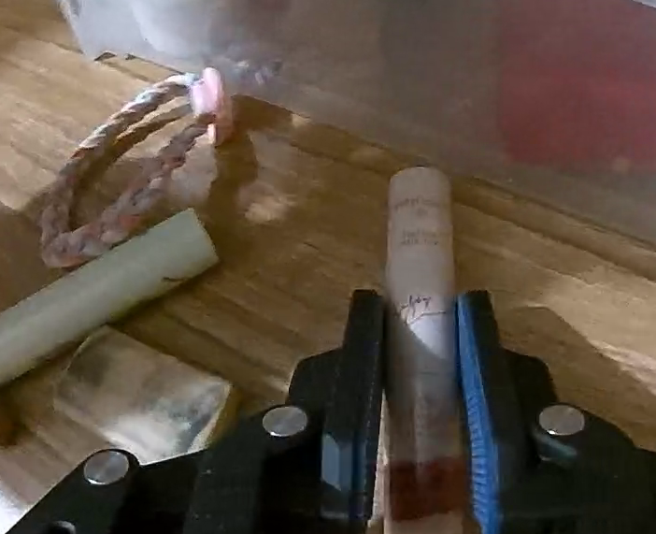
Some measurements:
depth from camera for the point at (412, 513)
[centimetres] Round it. Return JSON.
=> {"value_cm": 10}
what is distance of the point at (40, 276) to the camera
[centimetres] Round it. Return JSON.
=> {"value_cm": 15}
From the camera's viewpoint, is the point at (463, 0) closer in than the point at (236, 356)? Return JSON.
=> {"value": true}
